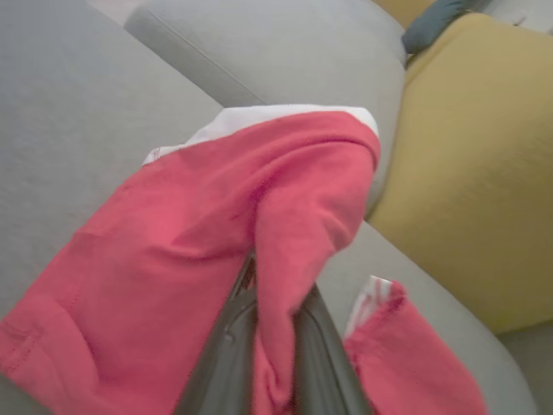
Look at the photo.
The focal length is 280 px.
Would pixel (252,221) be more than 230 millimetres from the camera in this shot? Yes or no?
no
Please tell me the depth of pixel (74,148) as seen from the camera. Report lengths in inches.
7.9 inches
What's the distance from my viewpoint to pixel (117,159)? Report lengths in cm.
21.3 centimetres
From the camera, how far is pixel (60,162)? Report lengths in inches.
7.4 inches
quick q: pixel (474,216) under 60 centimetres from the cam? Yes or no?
yes
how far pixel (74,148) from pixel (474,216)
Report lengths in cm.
46.6 centimetres
